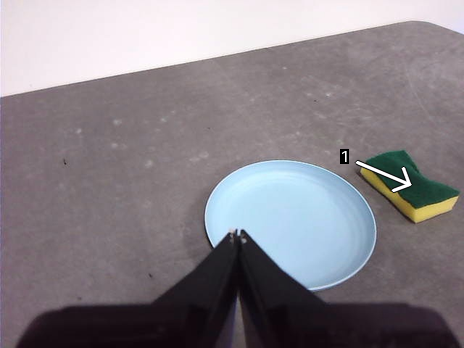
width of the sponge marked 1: 5.9 cm
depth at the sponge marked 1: 43.4 cm
